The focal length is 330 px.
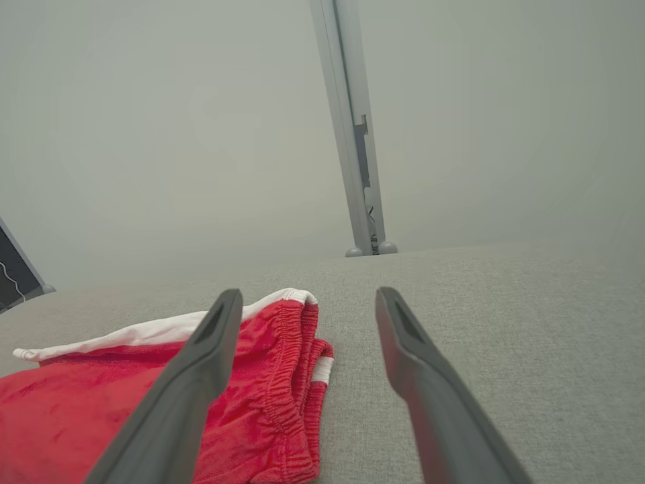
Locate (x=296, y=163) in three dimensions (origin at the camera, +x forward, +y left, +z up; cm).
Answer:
(66.2, 5.1, 15.8)

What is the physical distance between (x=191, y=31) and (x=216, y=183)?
0.930ft

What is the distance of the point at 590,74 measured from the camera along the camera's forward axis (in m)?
0.527

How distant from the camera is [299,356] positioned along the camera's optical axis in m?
0.213

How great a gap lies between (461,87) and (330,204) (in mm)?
310

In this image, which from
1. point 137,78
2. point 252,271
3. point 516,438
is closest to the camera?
point 516,438

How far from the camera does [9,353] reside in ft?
1.225

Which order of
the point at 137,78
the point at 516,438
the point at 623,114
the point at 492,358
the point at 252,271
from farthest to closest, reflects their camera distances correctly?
the point at 137,78
the point at 623,114
the point at 252,271
the point at 492,358
the point at 516,438

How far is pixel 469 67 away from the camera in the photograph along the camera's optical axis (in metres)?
0.551

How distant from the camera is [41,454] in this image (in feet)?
0.633

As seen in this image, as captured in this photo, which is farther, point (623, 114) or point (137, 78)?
point (137, 78)

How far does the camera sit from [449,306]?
0.303m

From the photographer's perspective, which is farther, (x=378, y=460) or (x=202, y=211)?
(x=202, y=211)

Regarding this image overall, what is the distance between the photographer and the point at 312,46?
56.5cm

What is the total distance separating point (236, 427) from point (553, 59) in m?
0.662

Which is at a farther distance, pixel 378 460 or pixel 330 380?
pixel 330 380

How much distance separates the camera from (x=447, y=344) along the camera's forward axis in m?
0.258

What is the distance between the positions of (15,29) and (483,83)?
2.970 ft

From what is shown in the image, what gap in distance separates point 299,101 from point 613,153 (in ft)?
1.797

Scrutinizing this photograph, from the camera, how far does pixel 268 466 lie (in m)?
0.173

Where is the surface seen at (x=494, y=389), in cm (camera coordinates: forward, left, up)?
(21.6, -10.9, -9.4)

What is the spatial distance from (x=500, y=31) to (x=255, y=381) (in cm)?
61.0

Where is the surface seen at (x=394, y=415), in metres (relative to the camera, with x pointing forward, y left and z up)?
(0.210, -0.045, -0.108)
